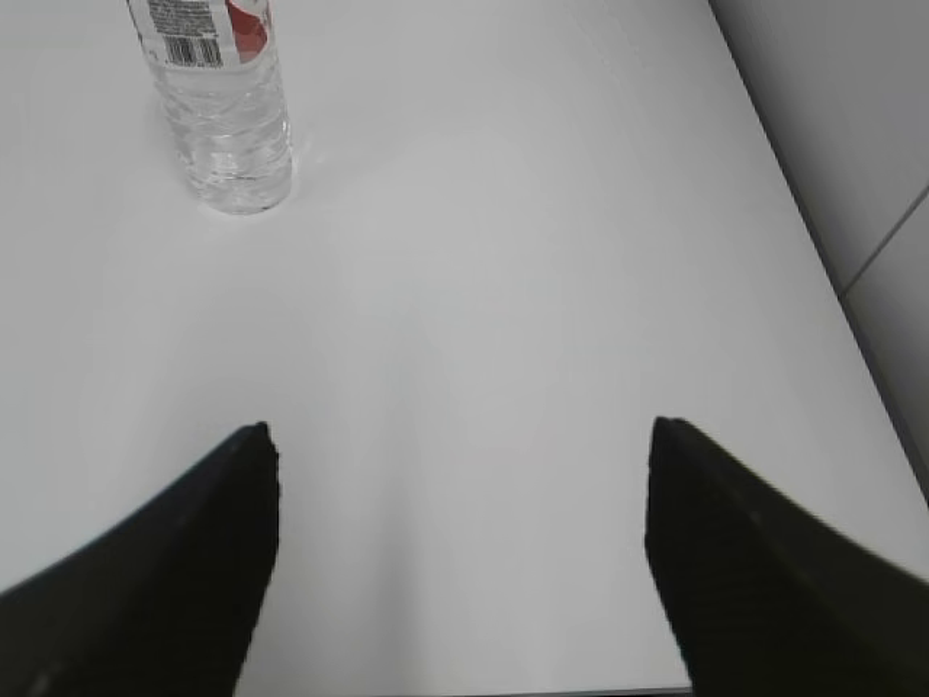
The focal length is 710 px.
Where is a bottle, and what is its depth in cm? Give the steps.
Location: (211, 51)
Opposite edges: (165, 111), (282, 90)
Apparent size = sqrt((282 - 165)^2 + (111 - 90)^2) = 119 px
Physical size ≈ 6.2 cm
Depth = focal length * physical size / apparent size = 710 * 6.2 / 119 = 37.0 cm
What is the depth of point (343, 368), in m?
0.375
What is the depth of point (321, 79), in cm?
50.8
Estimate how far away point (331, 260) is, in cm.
41.6
